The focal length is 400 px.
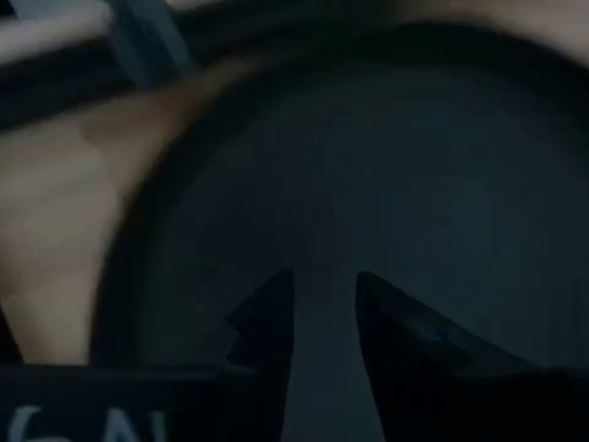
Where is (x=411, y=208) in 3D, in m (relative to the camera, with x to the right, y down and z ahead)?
(0.051, -0.006, 0.172)

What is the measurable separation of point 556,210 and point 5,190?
0.773 feet

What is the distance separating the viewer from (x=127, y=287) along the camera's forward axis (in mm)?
161

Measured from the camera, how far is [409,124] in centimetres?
17.0

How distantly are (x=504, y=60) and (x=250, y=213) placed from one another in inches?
5.02

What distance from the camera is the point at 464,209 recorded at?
0.175 m

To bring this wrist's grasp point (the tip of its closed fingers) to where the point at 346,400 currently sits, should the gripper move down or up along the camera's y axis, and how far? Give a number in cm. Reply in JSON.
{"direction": "down", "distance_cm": 5.9}

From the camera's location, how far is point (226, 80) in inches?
6.37

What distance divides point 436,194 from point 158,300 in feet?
0.413

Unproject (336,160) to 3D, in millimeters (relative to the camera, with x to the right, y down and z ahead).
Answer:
(18, -26, 168)

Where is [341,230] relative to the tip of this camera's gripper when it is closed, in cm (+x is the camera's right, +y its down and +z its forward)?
(1.0, -1.6, 6.0)

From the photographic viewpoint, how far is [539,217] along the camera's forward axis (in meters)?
0.179

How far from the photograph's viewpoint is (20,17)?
0.136m

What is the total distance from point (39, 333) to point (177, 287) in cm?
5.9

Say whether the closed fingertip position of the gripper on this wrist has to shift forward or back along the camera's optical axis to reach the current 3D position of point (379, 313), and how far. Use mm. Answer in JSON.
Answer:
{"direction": "back", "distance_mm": 24}

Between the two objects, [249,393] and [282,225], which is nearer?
[249,393]

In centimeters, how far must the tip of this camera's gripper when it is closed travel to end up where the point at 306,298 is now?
6.1

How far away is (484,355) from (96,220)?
150 mm

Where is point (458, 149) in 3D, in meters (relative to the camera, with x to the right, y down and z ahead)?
(0.072, -0.031, 0.173)

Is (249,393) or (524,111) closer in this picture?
(249,393)

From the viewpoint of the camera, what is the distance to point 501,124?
175mm

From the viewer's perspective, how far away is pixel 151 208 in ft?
0.528

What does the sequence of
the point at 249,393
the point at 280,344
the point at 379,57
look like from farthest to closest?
the point at 379,57 > the point at 280,344 > the point at 249,393

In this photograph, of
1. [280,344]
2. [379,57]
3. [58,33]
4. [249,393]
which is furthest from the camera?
[379,57]

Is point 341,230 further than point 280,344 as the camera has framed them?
Yes

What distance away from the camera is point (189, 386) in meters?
0.034

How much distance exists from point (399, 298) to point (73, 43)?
139 millimetres
